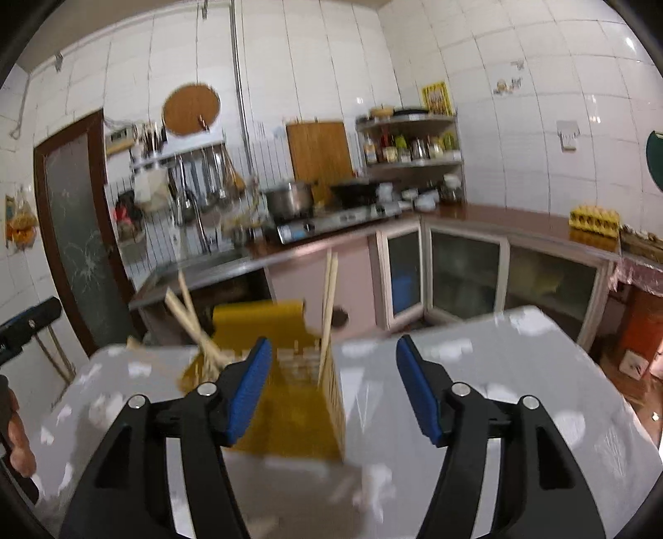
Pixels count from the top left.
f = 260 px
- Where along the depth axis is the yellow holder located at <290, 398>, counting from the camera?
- approximately 0.6 feet
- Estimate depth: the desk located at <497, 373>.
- approximately 0.9 feet
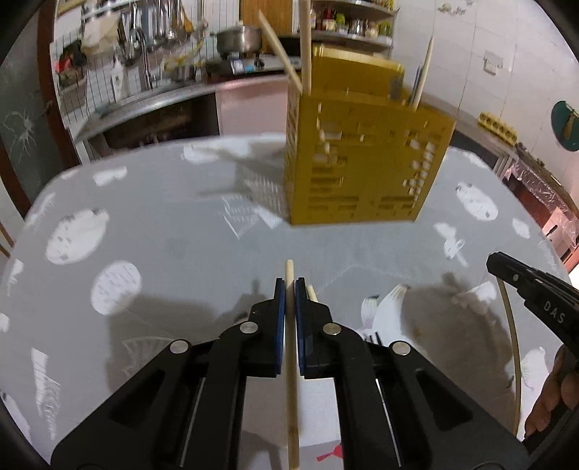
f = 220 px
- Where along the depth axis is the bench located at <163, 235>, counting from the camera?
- approximately 0.7 feet
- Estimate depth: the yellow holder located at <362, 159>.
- approximately 0.6 feet
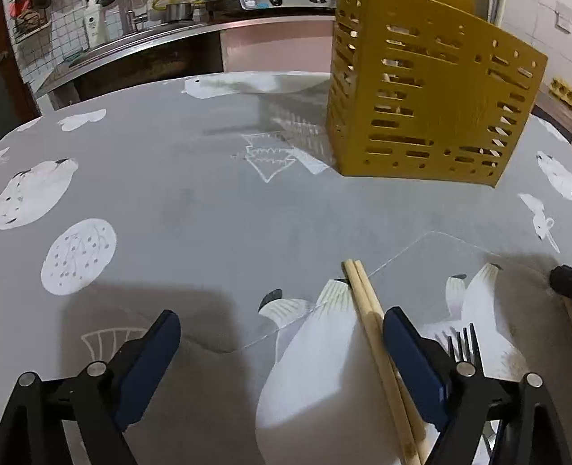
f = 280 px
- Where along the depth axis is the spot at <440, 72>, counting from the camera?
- approximately 0.4 feet
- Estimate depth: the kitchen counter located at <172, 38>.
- approximately 2.1 feet
